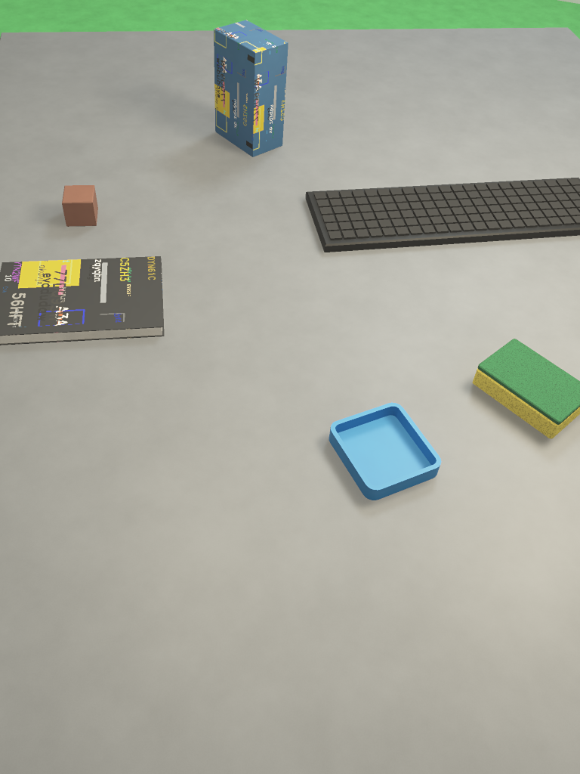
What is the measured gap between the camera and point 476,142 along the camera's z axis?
1.21m

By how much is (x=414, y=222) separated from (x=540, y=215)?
0.19 m

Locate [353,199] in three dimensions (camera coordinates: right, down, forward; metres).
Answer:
(0.090, -0.268, 1.041)

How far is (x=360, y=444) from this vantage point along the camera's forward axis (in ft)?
2.49

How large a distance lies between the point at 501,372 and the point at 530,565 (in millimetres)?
222

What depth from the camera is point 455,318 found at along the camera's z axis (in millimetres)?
906

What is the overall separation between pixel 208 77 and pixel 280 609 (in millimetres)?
1022

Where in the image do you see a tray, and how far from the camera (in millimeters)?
(384, 450), 755 millimeters

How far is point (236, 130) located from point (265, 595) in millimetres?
766

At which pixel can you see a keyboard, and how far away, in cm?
(445, 214), 103.0 cm

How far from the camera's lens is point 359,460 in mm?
744

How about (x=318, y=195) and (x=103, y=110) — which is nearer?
(x=318, y=195)

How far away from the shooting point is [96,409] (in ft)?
2.54

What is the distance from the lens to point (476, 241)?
3.327 ft

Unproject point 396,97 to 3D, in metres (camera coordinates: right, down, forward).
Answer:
(0.192, -0.519, 1.303)

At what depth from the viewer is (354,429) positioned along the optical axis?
2.531 ft

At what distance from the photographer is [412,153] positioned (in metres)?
1.17

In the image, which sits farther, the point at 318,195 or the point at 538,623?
the point at 318,195

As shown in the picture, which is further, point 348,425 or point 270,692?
point 348,425
